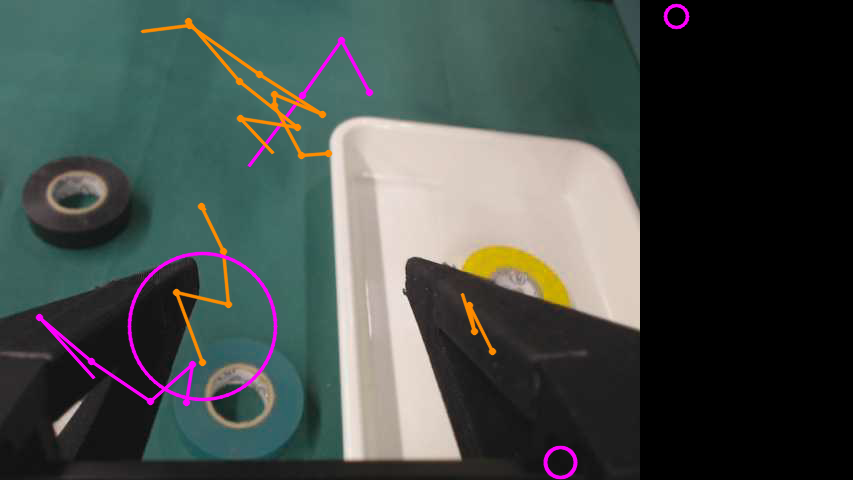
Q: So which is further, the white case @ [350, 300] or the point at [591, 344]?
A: the white case @ [350, 300]
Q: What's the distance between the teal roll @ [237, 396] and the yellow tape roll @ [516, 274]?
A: 199mm
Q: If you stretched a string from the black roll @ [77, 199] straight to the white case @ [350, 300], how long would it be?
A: 196mm
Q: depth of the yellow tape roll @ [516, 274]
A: 428mm
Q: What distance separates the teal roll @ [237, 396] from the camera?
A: 363mm
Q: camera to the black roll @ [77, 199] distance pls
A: 427mm
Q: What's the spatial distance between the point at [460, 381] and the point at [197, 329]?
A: 277mm
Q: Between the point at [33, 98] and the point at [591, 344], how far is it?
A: 476mm
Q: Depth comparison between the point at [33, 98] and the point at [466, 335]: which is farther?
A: the point at [33, 98]
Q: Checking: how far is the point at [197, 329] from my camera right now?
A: 384mm
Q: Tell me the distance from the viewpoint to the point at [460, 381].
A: 125mm
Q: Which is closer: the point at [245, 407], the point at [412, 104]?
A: the point at [245, 407]
